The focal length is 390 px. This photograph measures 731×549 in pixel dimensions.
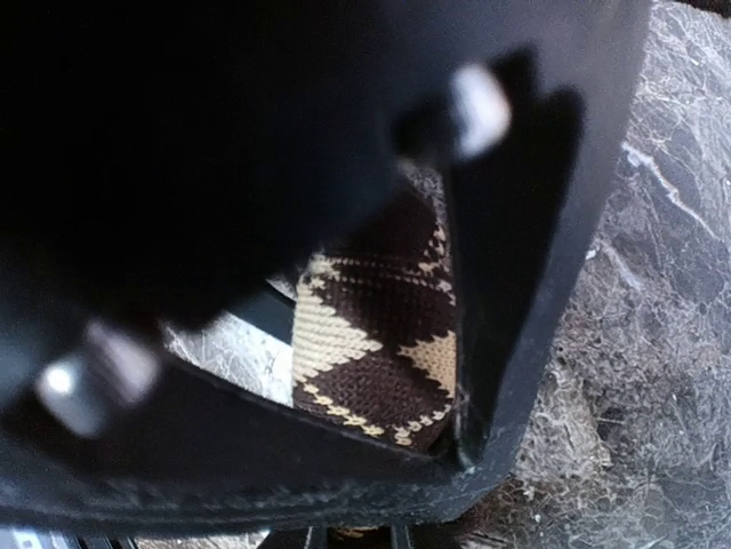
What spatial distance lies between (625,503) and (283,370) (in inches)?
4.30

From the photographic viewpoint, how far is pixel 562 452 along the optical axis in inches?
3.43

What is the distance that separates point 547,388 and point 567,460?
0.074ft

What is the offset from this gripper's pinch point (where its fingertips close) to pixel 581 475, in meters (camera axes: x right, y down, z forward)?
(0.061, 0.025, 0.005)

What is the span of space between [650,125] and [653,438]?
0.282ft

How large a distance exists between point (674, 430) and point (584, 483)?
0.030 m

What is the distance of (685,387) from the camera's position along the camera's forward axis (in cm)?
7.8

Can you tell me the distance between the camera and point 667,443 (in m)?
0.079

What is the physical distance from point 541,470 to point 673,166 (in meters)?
0.090

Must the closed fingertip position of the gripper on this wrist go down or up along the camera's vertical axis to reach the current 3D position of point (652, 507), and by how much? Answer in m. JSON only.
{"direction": "down", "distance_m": 0.039}

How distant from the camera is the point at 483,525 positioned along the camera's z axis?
0.302 feet

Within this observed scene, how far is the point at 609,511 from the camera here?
83mm

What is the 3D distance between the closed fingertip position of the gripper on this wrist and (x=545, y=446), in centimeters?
5.2

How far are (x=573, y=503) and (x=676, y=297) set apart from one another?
0.063 m

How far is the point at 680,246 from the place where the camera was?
7.9cm

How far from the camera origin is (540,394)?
8.9cm

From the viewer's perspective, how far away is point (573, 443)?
86mm

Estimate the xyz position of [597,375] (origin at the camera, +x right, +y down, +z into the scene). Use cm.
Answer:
(6.3, 2.6, 8.5)

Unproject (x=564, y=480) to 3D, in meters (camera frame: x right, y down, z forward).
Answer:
(0.058, 0.056, 0.087)

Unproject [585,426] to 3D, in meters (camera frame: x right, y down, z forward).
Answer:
(0.061, 0.040, 0.086)

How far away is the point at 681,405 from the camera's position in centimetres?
7.8
